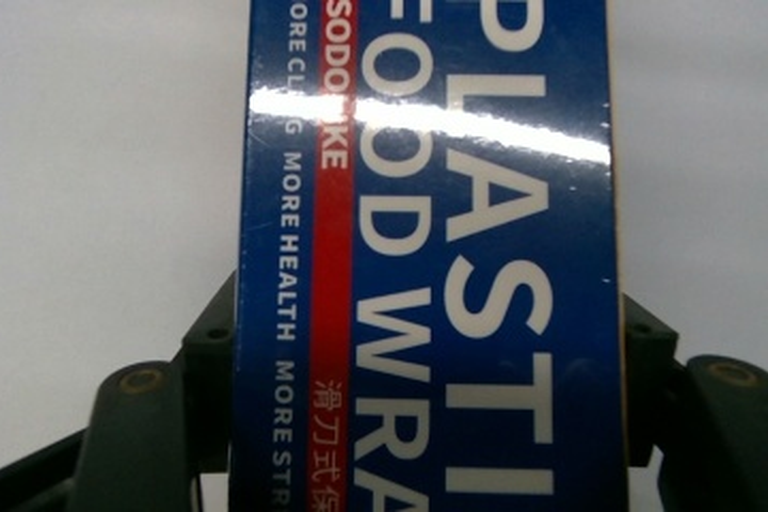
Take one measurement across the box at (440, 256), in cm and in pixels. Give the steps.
True size ~ 5.1 cm
Endpoints: (240, 256), (615, 256)
Size in the image = 615 - 240 = 375 px
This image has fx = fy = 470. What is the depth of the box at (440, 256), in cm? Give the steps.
Depth = focal length * true size / size in the image = 470 * 5.1 / 375 = 6.4 cm
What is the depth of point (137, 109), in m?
0.124
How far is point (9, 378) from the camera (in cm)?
11.9
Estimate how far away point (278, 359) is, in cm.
6.4
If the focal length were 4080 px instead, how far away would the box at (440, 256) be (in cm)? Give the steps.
Depth = focal length * true size / size in the image = 4080 * 5.1 / 375 = 55.5 cm
